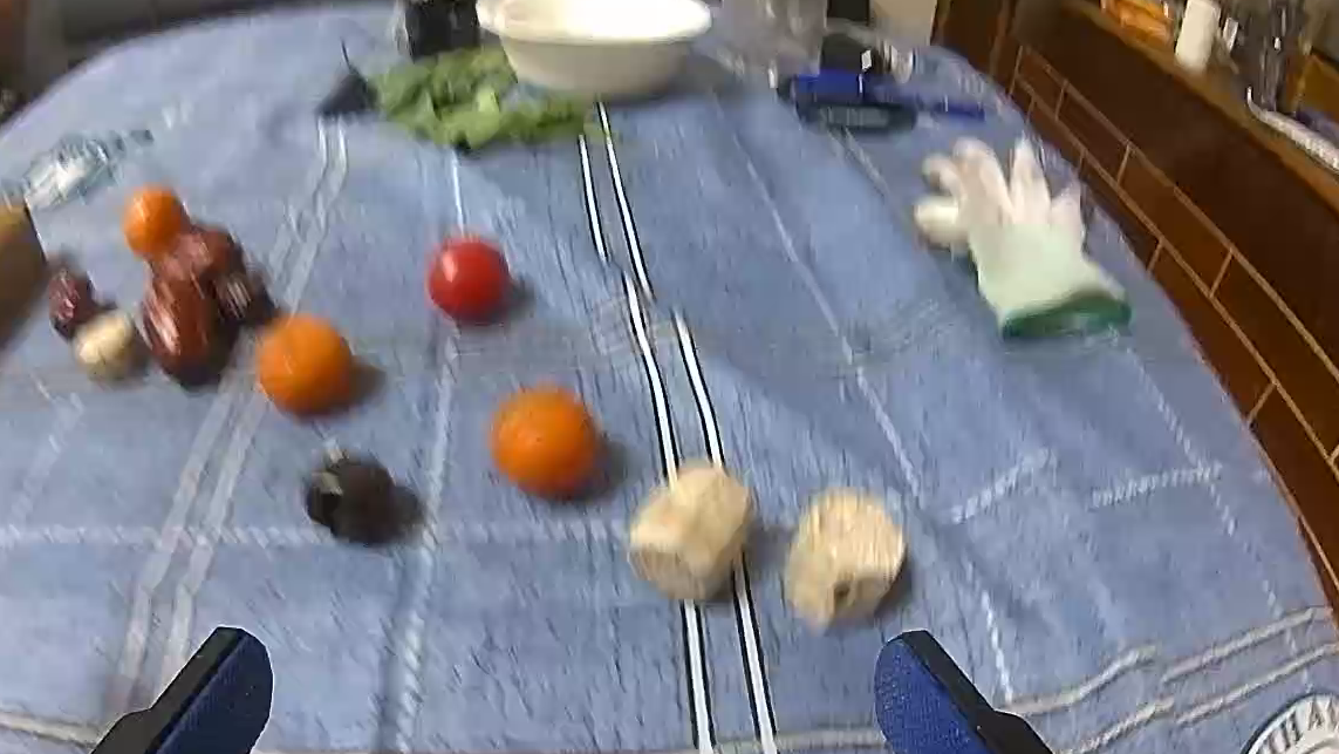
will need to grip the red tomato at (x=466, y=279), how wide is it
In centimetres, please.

About 2.9 cm across.

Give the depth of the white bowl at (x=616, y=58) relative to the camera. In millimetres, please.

370 mm, roughly.

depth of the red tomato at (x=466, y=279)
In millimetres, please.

249 mm, roughly.

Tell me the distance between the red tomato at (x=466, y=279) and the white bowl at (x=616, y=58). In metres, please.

About 0.207 m.

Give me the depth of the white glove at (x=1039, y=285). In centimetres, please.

Looks like 24.9 cm.

